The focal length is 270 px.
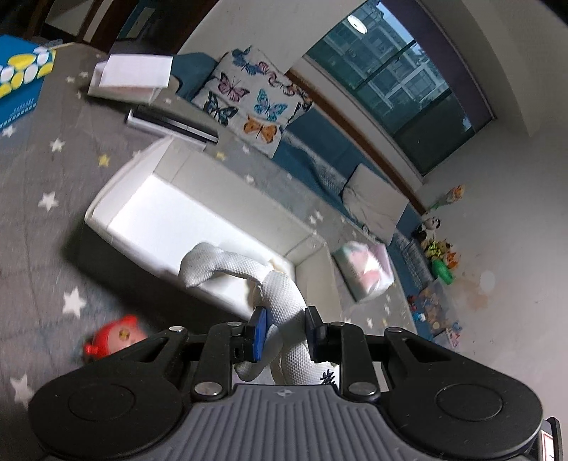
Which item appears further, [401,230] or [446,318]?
[401,230]

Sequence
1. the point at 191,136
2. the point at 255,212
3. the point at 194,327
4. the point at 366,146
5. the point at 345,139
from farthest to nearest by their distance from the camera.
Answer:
the point at 366,146, the point at 345,139, the point at 191,136, the point at 255,212, the point at 194,327

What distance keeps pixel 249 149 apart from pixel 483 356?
2152mm

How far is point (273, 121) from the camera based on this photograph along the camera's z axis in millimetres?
1516

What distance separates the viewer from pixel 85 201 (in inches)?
9.07

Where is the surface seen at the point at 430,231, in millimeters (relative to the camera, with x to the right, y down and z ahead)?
(1476, -188, 2411)

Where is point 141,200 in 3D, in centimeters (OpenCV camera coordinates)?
(-18.0, -6.2, 29.0)

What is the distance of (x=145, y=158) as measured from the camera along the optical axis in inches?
9.53

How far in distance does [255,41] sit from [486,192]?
8.332 feet

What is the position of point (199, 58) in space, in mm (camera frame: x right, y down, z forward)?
(-525, -1167, 1234)

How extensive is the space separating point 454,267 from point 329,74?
7.127 ft

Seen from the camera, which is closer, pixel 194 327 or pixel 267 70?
pixel 194 327

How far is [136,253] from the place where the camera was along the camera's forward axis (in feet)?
0.574

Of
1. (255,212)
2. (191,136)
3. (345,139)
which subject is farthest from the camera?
(345,139)

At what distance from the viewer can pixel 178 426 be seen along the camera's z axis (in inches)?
1.83

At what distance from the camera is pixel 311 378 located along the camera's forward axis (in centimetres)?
13.7

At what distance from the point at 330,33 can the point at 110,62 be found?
8.326ft

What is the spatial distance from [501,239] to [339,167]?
163.5cm

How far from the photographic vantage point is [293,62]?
1.621 meters

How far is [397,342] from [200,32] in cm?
219.9

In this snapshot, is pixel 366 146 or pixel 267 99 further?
pixel 366 146

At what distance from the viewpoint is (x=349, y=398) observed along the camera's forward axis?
0.060m

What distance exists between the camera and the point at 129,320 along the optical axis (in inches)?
7.13
